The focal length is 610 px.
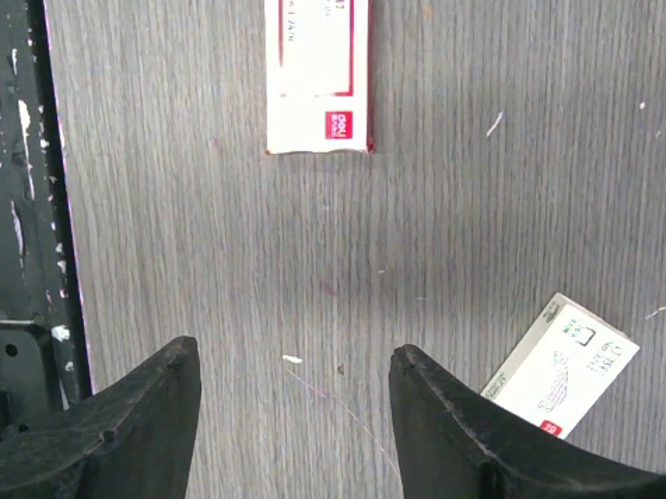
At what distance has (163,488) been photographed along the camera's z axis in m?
0.107

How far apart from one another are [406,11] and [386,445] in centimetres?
17.5

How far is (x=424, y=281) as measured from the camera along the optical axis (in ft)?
0.801

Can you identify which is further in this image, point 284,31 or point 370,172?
point 370,172

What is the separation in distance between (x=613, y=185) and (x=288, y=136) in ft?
0.395

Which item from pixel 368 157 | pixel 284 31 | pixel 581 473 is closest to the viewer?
pixel 581 473

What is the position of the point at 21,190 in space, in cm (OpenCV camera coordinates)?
(-13.5, -2.6, 25.8)

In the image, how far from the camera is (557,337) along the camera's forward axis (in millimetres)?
226

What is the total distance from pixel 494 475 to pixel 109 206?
8.73 inches

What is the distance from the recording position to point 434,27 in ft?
0.738

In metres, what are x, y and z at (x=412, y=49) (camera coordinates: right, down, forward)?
(0.029, -0.073, 0.228)

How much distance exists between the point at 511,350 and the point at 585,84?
0.104 m

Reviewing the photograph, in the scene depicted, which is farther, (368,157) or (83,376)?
(83,376)

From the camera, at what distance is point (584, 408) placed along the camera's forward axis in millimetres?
229

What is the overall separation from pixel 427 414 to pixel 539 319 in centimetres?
15.0

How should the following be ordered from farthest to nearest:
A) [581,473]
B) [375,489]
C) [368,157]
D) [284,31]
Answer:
[375,489] > [368,157] > [284,31] > [581,473]

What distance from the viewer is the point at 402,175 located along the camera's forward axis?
0.778 feet

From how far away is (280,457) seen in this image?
0.882 feet

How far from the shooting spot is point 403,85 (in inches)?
9.07

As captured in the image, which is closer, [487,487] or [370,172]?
[487,487]

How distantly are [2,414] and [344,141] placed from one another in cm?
20.4

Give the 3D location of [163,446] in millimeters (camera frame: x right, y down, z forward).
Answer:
(-31, 36, 107)

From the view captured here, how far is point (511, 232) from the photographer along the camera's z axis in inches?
9.30
